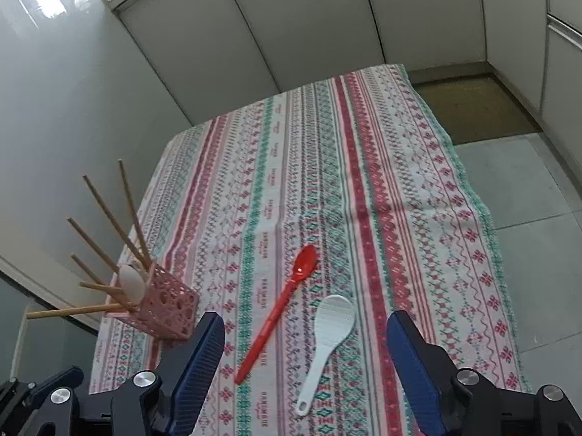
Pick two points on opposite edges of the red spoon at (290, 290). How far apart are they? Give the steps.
Physical span ≈ 17.4 cm
Edge pixels: (248, 373), (313, 246)
Apparent span = √((313 - 248)² + (373 - 246)²) = 143 px
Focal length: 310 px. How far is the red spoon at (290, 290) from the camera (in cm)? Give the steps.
Distance = focal length × physical span / apparent span = 310 × 17.4 / 143 = 37.7 cm
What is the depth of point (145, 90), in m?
0.92
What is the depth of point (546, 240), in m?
0.58
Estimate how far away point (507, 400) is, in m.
0.06
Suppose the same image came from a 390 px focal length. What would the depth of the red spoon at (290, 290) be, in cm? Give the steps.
Distance = focal length × physical span / apparent span = 390 × 17.4 / 143 = 47.5 cm
